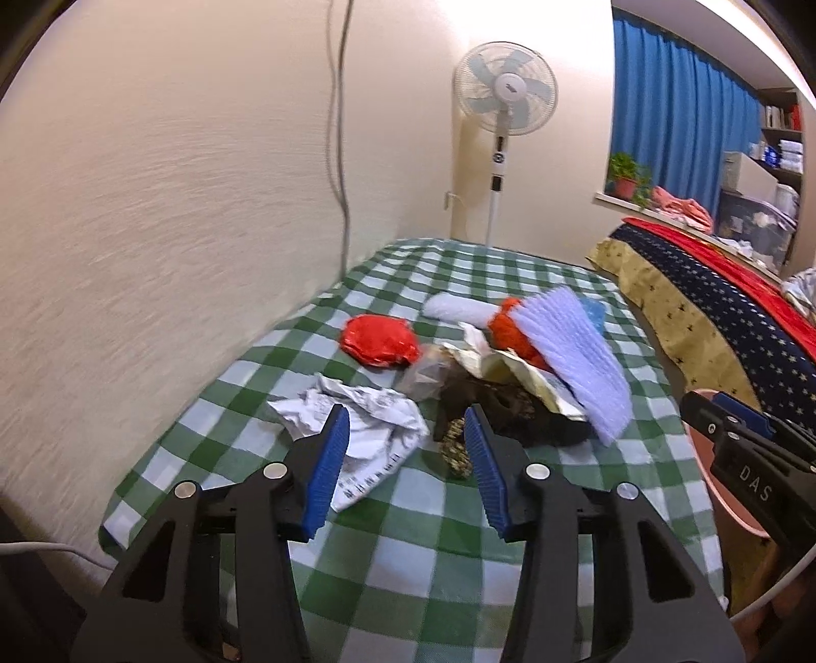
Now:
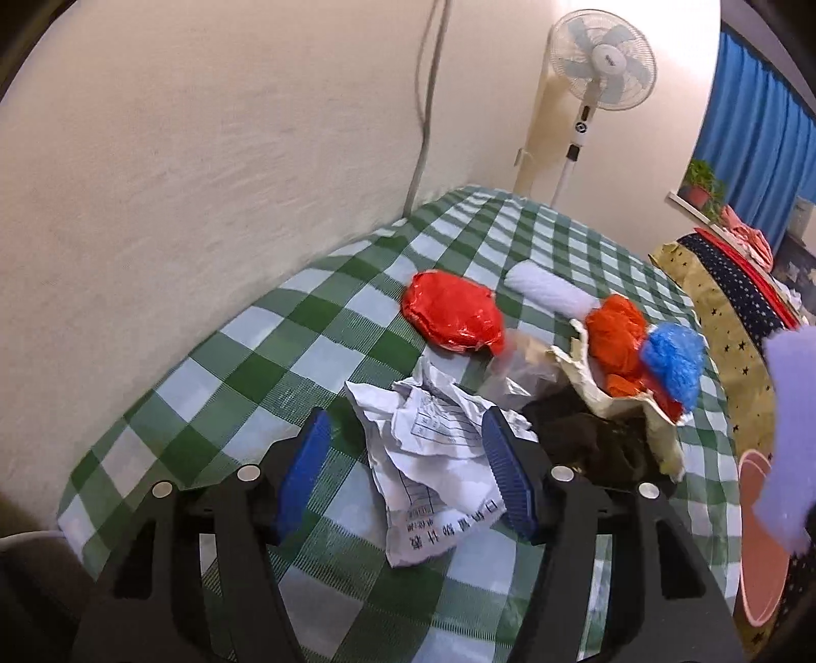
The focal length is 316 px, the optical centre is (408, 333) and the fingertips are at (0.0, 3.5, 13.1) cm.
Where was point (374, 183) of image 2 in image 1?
[313, 257]
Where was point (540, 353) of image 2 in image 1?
[437, 351]
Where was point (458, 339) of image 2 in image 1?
[382, 358]
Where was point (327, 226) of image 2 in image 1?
[281, 298]
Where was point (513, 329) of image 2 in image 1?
[428, 344]
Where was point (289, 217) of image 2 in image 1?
[253, 294]
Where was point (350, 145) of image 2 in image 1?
[287, 235]
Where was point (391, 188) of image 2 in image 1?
[328, 259]
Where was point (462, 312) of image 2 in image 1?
[383, 338]
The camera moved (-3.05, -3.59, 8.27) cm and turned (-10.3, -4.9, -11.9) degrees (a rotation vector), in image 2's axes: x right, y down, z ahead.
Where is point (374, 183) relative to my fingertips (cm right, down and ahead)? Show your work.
In image 1: (313, 257)
Lens distortion: too large to triangulate
Depth by eye ≈ 27.9 cm
Right of the camera ≈ -3.3 cm
Down from the camera ≈ -14.5 cm
From the fingertips = (right, down, depth) - fingertips = (-3.3, -14.5, 27.9) - (0.0, 3.5, 13.1) = (-3.3, -18.0, 14.8) cm
Between the fingers? no
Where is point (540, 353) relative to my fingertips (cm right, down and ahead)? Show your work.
In image 1: (437, 351)
Lens distortion: too large to triangulate
Depth by eye ≈ 18.5 cm
Right of the camera ≈ 8.2 cm
Down from the camera ≈ 1.3 cm
From the fingertips = (right, down, depth) - fingertips = (8.2, 1.3, 18.5) - (0.0, 3.5, 13.1) = (8.2, -2.2, 5.4) cm
Between the fingers? no
